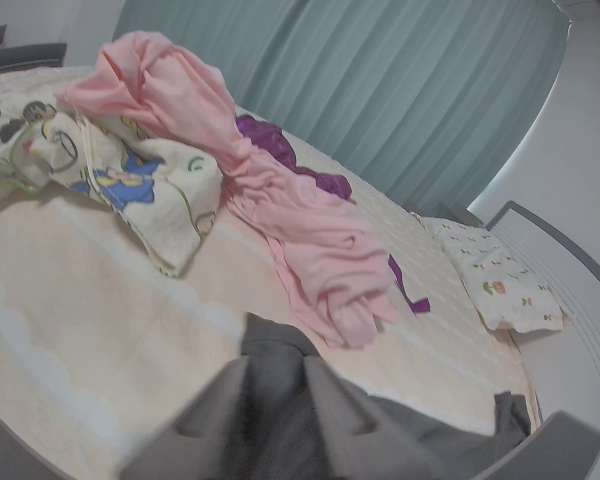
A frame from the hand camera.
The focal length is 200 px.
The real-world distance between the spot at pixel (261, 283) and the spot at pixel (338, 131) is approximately 51 inches.
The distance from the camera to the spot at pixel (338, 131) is 47 inches.
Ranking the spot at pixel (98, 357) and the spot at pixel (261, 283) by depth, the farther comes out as the spot at pixel (261, 283).
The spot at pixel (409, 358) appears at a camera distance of 7 inches.
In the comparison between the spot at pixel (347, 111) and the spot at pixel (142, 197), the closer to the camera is the spot at pixel (142, 197).
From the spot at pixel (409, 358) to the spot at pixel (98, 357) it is 9 inches.
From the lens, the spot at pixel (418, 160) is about 47 inches away.
